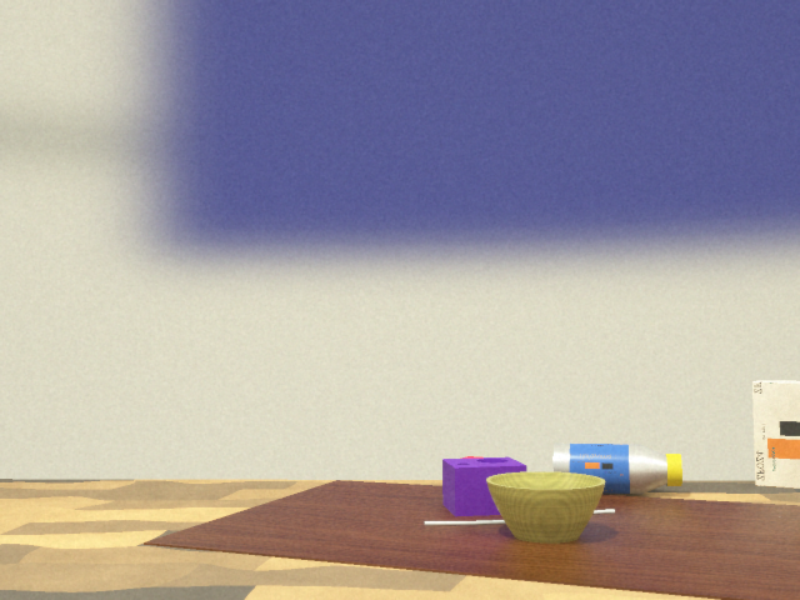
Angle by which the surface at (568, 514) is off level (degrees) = 63
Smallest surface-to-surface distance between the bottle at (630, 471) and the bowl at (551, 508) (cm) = 13
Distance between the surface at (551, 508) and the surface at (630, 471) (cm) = 22
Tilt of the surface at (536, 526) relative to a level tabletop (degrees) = 60
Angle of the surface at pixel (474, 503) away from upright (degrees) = 0
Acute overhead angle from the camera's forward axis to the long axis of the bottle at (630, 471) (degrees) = 77
